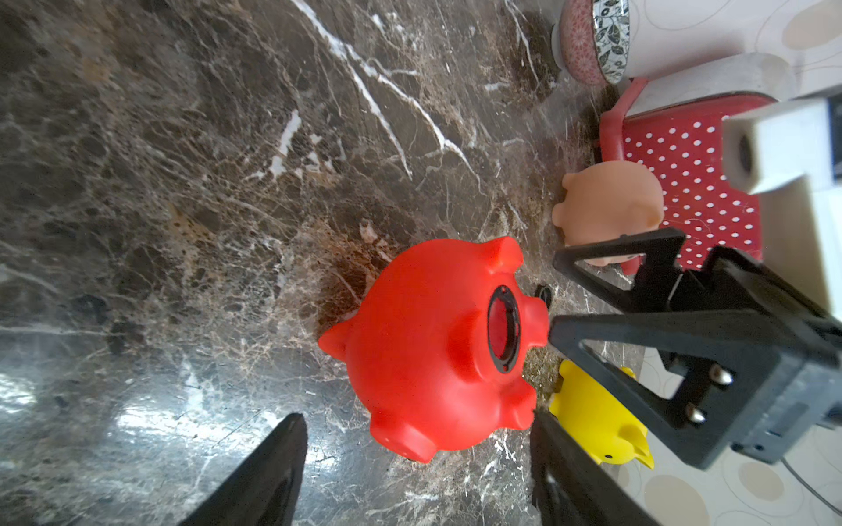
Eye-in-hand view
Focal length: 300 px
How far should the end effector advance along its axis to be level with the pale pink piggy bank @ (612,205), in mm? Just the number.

253

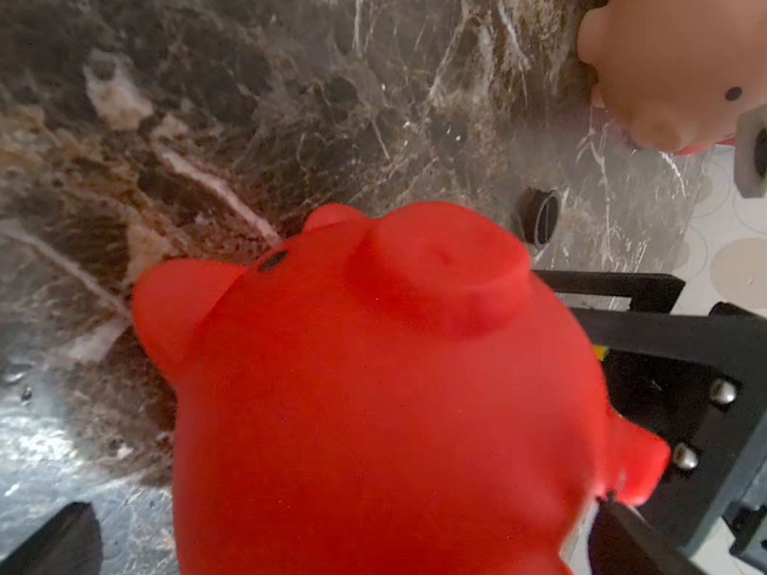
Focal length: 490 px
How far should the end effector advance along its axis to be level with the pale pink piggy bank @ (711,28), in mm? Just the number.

197

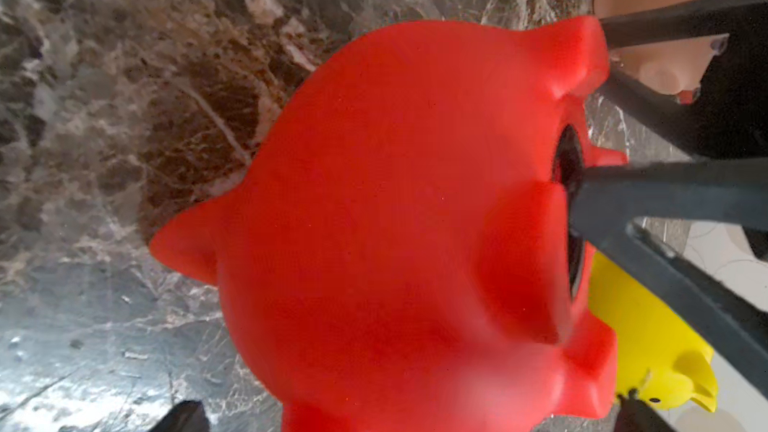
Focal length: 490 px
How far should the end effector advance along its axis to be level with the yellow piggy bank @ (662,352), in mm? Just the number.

196

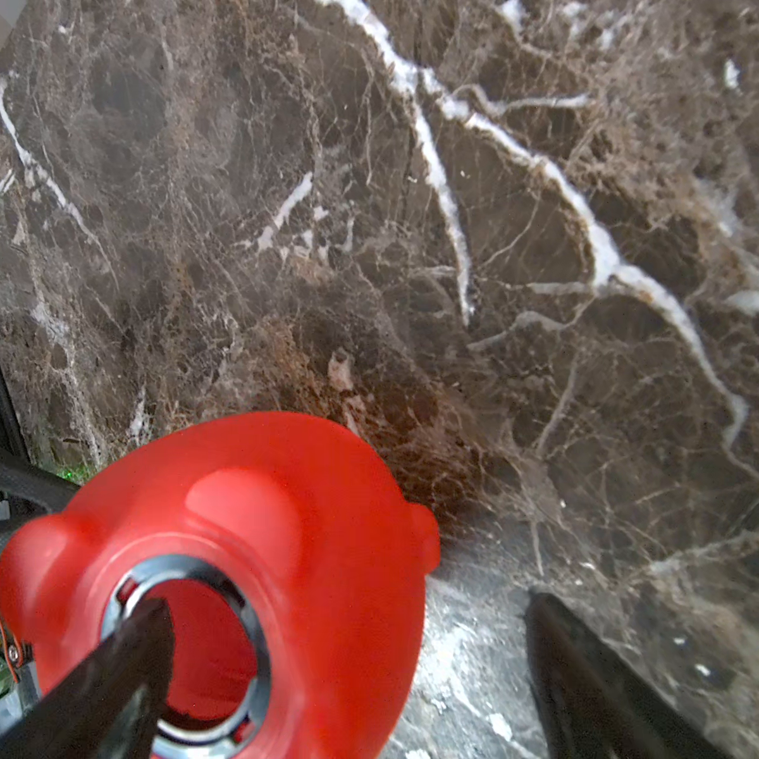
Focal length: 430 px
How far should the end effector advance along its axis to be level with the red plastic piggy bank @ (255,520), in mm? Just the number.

6

